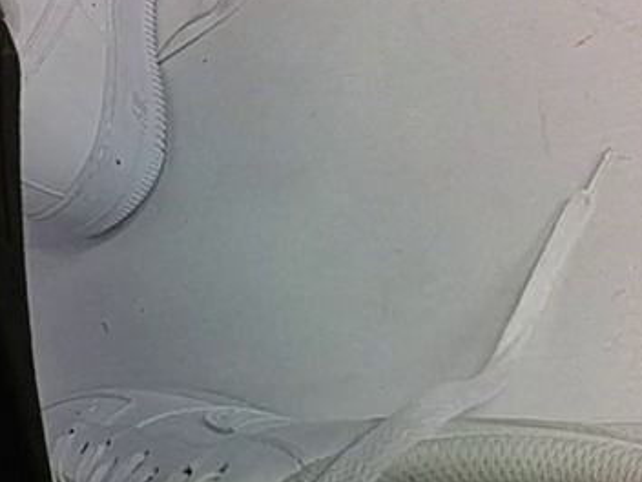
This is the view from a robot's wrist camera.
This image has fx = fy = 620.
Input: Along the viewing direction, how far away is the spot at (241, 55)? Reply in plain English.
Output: I'd estimate 276 mm.
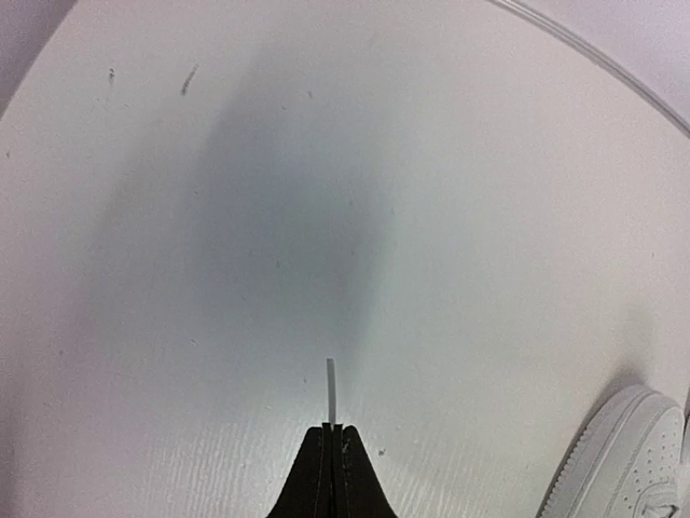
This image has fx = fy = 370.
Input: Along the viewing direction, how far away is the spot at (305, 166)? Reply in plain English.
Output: I'd estimate 211 mm.
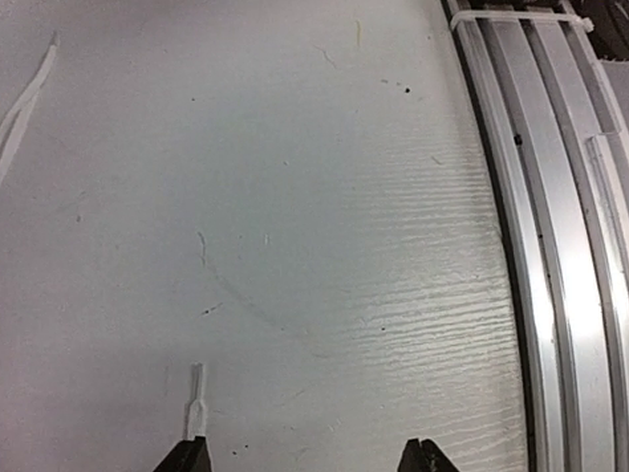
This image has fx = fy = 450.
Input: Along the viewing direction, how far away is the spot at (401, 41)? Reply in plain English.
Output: I'd estimate 245 mm.
